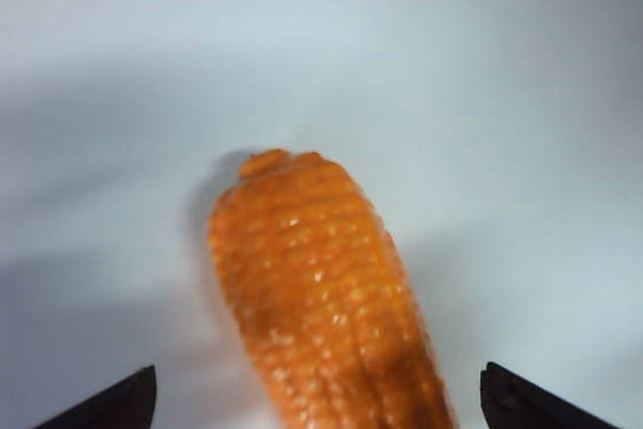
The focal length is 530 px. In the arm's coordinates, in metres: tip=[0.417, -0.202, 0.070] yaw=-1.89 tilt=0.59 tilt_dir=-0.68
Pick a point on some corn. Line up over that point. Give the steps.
Corn: pixel (337, 368)
Where the gripper would land: (320, 382)
Offset right in the image: about 0.003 m
Offset up in the image: about 0.003 m
Image right, in the arm's axes = (cos(yaw), sin(yaw)) = (cos(-1.89), sin(-1.89)) = (-0.314, -0.949)
Image up, in the arm's axes = (-sin(yaw), cos(yaw)) = (0.949, -0.314)
Move = offset right * image right + offset up * image up = 0.003 * (-0.314, -0.949) + 0.003 * (0.949, -0.314) = (0.002, -0.004) m
New position = tip + move = (0.417, -0.202) + (0.002, -0.004) = (0.419, -0.206) m
Distance to move = sqrt(0.002^2 + (-0.004)^2) = 0.004 m
Lined up before the move (within 0.02 m)? 0.004 < 0.02, so yes
